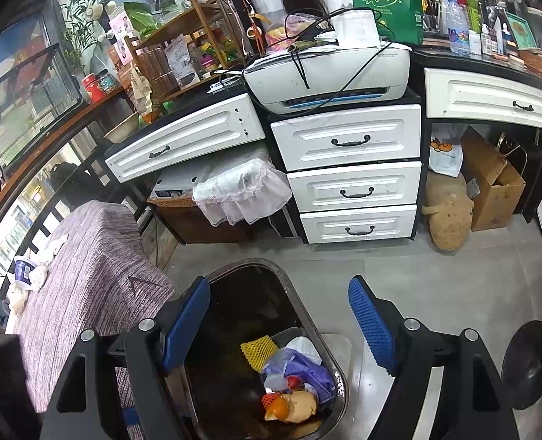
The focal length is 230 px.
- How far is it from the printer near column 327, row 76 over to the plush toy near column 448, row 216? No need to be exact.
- ~25 inches
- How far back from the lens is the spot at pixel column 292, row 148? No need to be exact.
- Somewhere near 25 inches.
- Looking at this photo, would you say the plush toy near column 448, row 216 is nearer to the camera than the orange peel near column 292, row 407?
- No
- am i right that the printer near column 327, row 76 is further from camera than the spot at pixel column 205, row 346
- Yes
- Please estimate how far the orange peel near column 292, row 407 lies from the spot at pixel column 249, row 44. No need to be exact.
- Roughly 44 inches.
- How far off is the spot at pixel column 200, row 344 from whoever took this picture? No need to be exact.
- About 14 inches.
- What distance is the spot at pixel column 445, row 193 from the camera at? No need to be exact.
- Close to 26 inches.
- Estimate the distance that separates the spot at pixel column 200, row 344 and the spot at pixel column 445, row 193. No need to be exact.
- That's roughly 35 inches.
